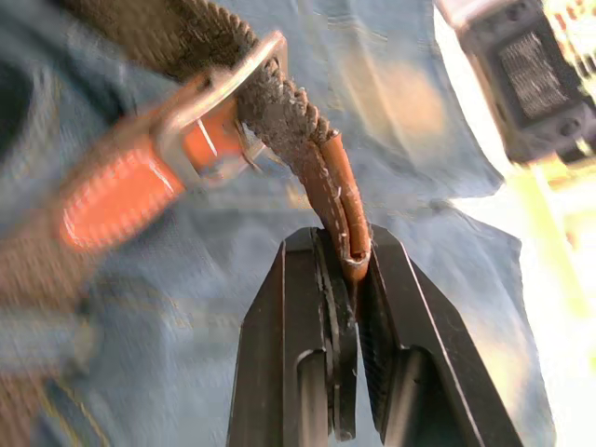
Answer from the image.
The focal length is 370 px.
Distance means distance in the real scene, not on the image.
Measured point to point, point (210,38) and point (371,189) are 17.2 cm apart.
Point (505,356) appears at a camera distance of 32.7 cm.
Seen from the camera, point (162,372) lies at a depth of 15.1 cm.
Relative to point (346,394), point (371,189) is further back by 18.8 cm.
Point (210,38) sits 10.5 cm from the camera.
